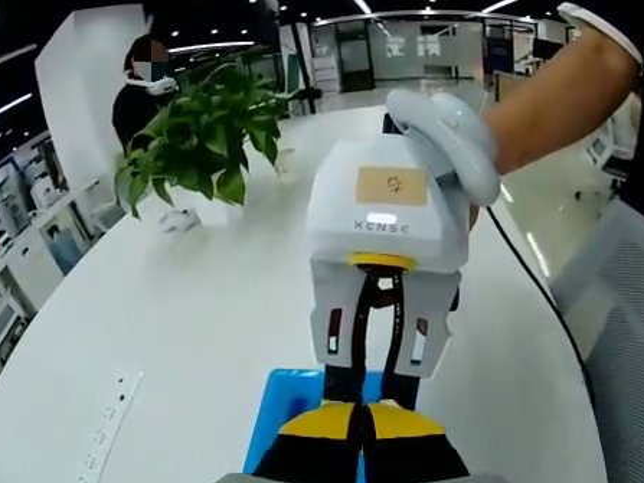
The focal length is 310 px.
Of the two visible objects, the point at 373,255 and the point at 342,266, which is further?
the point at 342,266

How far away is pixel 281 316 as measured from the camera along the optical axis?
40.5 centimetres

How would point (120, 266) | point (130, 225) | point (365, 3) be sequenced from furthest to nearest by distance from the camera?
point (365, 3) → point (130, 225) → point (120, 266)

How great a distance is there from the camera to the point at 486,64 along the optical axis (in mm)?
4729

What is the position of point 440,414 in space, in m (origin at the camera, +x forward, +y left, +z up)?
(0.245, -0.112, -0.168)

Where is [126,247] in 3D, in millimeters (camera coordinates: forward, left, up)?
(736, 560, -4)

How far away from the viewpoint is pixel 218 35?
4641 mm

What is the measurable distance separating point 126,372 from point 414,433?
0.461 m

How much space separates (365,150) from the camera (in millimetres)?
113

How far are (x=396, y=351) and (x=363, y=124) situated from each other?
4.016 feet

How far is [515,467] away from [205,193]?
2.023ft

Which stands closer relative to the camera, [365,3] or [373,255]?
[373,255]

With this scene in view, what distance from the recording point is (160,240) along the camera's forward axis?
0.704 meters

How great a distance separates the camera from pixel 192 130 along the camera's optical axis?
510 millimetres

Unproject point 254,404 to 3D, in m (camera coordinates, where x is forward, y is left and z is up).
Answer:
(0.299, 0.080, -0.178)

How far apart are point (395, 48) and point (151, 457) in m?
6.812

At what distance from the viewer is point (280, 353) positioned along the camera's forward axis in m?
0.353

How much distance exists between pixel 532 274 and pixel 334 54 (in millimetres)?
6677

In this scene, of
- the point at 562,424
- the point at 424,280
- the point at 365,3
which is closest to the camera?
the point at 424,280

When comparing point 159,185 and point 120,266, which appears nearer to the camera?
point 159,185

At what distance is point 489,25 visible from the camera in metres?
4.280

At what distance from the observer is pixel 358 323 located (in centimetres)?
17.0

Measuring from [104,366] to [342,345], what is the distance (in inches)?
17.98
